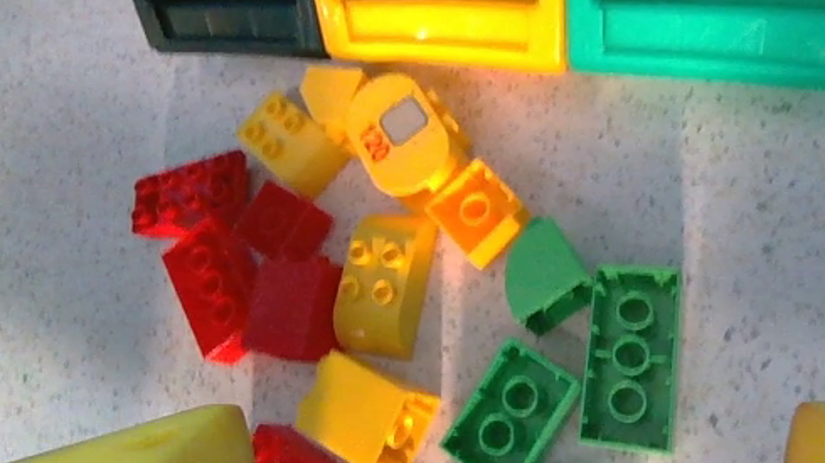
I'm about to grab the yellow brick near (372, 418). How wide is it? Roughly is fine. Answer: 33 millimeters
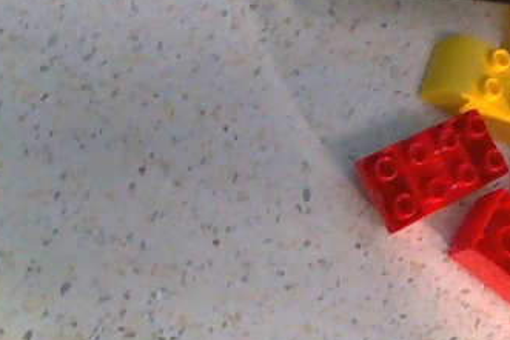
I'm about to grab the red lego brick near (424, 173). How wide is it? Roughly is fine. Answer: 30 millimeters
